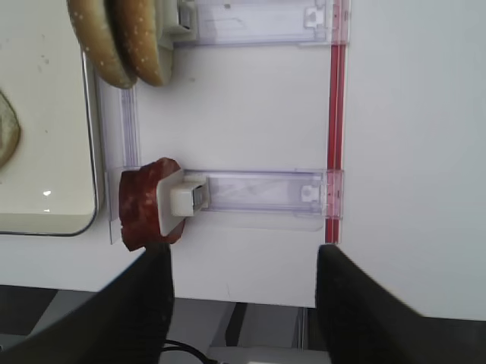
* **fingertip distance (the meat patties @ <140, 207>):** 14.9 centimeters
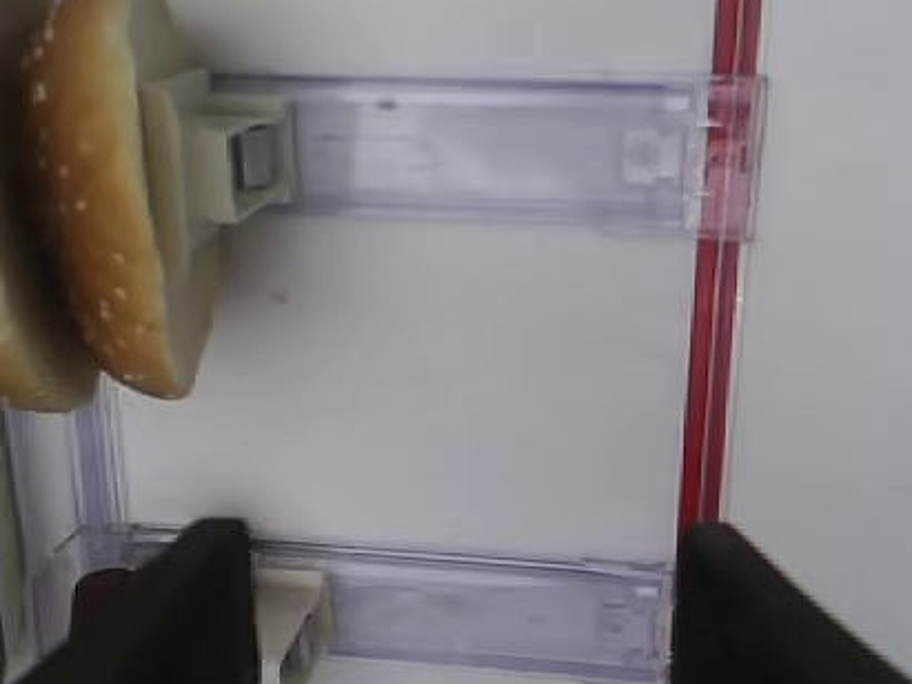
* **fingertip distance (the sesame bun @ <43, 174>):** 12.2 centimeters
